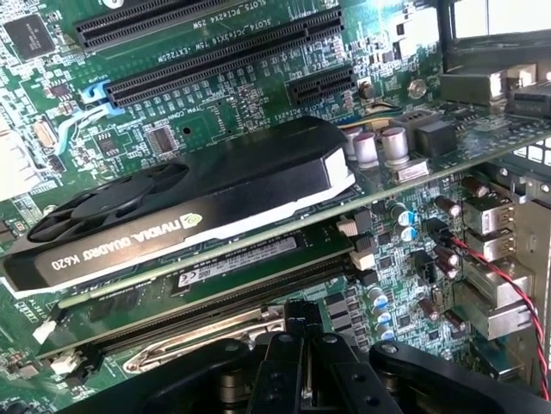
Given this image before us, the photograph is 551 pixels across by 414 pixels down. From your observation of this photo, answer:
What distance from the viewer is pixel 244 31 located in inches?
4.96

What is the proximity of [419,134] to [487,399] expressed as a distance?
0.214 ft

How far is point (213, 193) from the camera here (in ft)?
0.252

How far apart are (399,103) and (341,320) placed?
113 millimetres

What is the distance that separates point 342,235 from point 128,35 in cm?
10.7

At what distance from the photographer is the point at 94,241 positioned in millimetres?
77

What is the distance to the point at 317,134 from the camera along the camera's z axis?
9.1 cm

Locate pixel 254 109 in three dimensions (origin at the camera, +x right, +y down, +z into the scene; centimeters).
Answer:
(-0.8, -4.1, 13.8)

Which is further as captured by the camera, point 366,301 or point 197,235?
point 366,301

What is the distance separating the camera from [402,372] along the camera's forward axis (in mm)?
93

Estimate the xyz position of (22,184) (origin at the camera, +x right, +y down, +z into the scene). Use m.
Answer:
(-0.093, -0.010, 0.124)

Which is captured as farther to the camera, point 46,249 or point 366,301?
point 366,301

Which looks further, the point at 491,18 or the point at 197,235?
the point at 491,18

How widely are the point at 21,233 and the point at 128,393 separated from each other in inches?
4.16

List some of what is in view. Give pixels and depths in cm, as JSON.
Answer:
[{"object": "motherboard", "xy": [214, 113], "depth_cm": 13.6}, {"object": "graphics card", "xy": [188, 203], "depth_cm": 7.7}]

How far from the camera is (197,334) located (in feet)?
0.586

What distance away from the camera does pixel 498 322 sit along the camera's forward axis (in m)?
0.168

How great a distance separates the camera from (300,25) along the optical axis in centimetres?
11.8
